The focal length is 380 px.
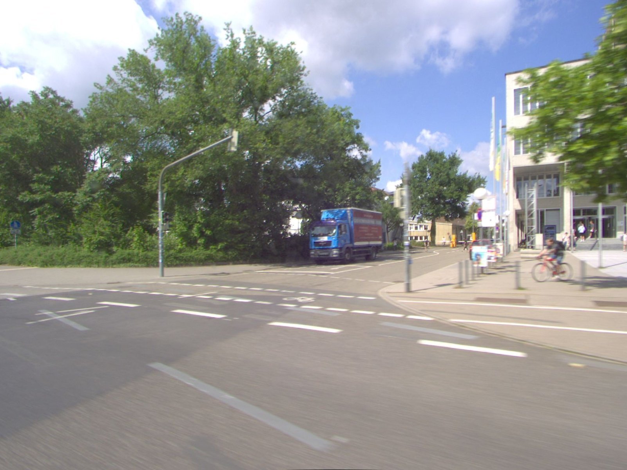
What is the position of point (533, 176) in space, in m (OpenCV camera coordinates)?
(26.86, -6.84, 45.75)

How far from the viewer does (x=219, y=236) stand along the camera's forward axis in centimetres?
2670

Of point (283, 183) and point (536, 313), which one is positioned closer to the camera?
point (536, 313)

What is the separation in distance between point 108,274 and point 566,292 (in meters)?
19.4

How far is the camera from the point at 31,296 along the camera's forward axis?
11742 millimetres

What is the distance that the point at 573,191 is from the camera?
9865 mm

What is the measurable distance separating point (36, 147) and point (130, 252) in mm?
13251

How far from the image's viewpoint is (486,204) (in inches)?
808

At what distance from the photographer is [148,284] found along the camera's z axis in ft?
48.1

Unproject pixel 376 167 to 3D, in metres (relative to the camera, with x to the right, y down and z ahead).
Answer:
(8.28, -8.46, 49.96)

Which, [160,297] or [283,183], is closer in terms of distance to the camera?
[160,297]

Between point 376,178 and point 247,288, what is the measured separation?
42.2 m

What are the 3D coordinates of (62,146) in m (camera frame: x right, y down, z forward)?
(-18.25, -6.21, 29.06)

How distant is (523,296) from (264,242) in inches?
810

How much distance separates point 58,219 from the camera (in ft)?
89.8

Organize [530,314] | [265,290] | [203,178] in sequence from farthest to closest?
[203,178] → [265,290] → [530,314]

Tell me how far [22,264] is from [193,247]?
10514mm

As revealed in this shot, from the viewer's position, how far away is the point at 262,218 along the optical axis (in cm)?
2750

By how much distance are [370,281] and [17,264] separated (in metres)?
24.0

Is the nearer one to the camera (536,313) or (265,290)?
(536,313)

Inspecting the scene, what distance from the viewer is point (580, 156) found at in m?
9.72

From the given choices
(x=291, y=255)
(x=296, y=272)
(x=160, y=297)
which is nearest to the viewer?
(x=160, y=297)

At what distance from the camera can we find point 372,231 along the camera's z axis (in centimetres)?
3061
